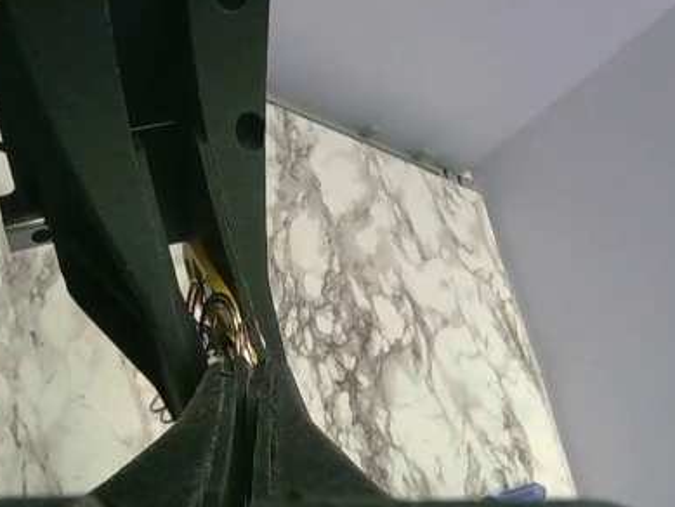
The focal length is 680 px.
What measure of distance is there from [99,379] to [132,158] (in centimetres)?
39.2

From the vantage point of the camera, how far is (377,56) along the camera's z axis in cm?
87.0

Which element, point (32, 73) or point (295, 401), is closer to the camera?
point (295, 401)

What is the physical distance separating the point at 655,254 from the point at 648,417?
0.189 meters

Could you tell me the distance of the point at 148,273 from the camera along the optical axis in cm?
16.0

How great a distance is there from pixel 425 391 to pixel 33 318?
413 millimetres

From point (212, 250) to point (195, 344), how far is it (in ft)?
0.085

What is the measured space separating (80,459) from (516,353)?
586 mm

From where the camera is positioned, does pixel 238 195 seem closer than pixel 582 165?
Yes

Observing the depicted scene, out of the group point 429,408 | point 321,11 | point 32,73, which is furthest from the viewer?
point 321,11

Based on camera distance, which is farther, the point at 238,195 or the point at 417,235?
the point at 417,235

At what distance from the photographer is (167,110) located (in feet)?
0.571

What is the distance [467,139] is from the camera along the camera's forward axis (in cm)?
103.5

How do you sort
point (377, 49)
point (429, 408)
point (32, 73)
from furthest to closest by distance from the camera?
point (377, 49), point (429, 408), point (32, 73)

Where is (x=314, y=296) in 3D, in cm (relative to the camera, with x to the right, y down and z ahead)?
(-2.4, 4.4, 70.0)

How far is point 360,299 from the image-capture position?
0.743 meters

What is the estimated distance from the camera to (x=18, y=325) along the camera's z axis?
485 millimetres

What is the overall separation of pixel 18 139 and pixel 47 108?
4.2 centimetres

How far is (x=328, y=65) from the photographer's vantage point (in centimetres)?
87.0

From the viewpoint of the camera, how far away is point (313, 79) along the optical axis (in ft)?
2.904

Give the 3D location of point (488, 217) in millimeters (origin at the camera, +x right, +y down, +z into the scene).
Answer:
(221, -51, 1028)

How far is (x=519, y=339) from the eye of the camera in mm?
905

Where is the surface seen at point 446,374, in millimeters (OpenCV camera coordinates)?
(122, 136, 770)
